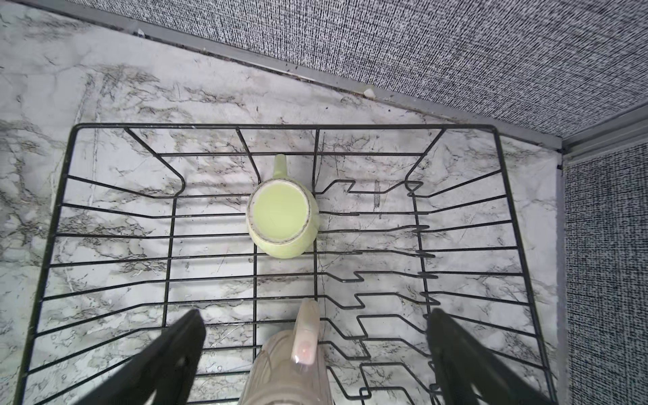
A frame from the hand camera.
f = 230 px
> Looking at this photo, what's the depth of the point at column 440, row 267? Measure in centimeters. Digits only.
33.1
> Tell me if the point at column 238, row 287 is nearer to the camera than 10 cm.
no
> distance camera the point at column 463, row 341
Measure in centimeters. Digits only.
7.3
